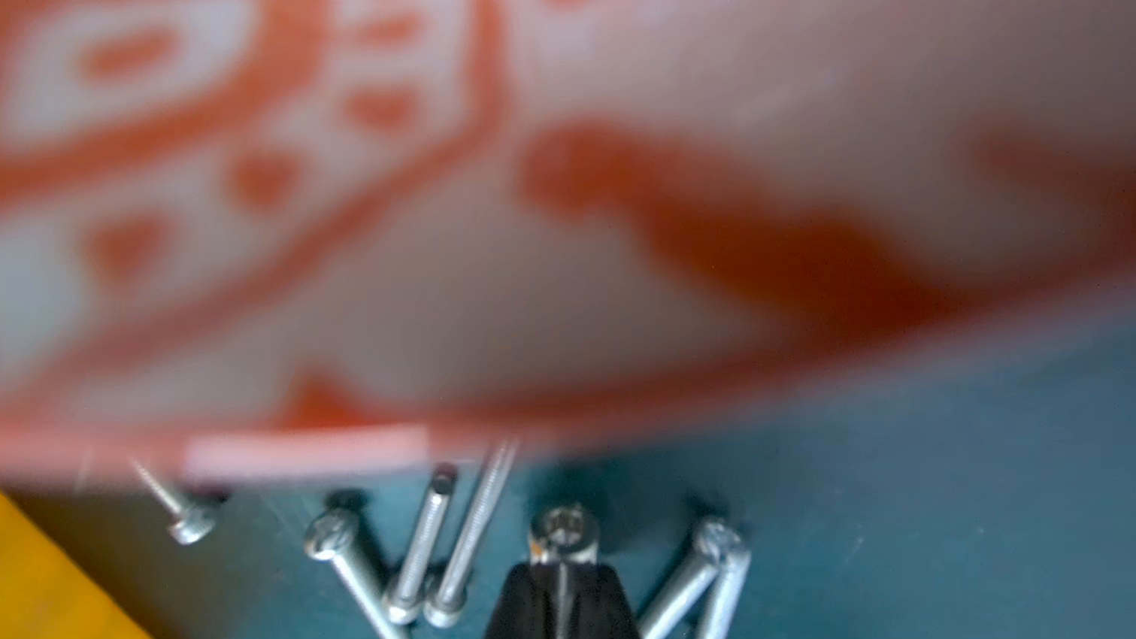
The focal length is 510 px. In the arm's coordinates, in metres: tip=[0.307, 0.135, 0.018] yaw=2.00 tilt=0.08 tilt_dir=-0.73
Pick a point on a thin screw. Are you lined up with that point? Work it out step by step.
Thin screw: pixel (447, 602)
Spot straight below the gripper: (553, 555)
Error right in the picture ≈ -0.022 m
Error up in the picture ≈ -0.014 m
Picture right, in the arm's axes = (cos(yaw), sin(yaw)) = (cos(2.00), sin(2.00)) = (-0.416, 0.909)
Picture up, in the arm's axes = (-sin(yaw), cos(yaw)) = (-0.909, -0.416)
Move = error right × picture right + error up × picture up = -0.022 × (-0.416, 0.909) + (-0.014) × (-0.909, -0.416) = (0.022, -0.014) m
Target = tip + move = (0.307, 0.135) + (0.022, -0.014) = (0.329, 0.121) m
Length of the move = √(0.022² + (-0.014)²) = 0.026 m
Lined up (within 0.02 m)? 0.026 ≥ 0.02, so no
